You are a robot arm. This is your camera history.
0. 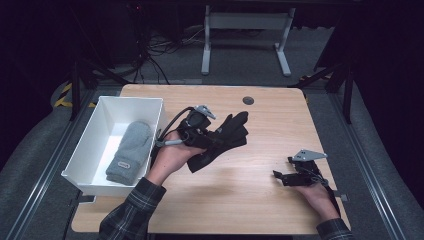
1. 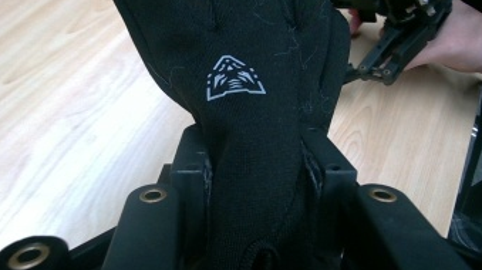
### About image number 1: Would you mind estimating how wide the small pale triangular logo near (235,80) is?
The small pale triangular logo near (235,80): about 0.015 m.

